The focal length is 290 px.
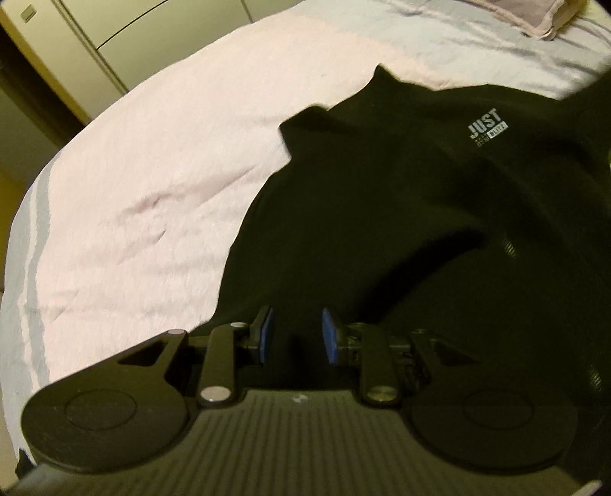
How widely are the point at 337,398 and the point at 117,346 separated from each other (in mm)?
308

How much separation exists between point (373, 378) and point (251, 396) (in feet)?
0.106

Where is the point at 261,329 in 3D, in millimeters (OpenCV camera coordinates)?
(-17, 31, 109)

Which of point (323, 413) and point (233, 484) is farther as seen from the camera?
point (323, 413)

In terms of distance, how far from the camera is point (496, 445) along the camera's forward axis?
3.7cm

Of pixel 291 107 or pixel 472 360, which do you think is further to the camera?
pixel 291 107

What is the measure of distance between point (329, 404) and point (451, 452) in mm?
31

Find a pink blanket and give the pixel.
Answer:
[160,182]

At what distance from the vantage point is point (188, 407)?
56mm

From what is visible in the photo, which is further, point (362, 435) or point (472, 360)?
point (472, 360)

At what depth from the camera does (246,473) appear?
3.9 centimetres

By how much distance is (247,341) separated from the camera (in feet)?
0.324

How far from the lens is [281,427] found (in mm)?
52

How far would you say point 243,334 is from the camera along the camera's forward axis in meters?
0.104

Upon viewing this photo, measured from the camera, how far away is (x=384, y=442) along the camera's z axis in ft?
0.152

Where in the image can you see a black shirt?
(401, 198)

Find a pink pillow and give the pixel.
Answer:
(534, 15)

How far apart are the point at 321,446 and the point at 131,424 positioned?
0.041 metres

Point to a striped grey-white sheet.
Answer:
[26,244]

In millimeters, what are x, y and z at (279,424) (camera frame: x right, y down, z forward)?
(-5, 38, 53)

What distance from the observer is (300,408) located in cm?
5.9
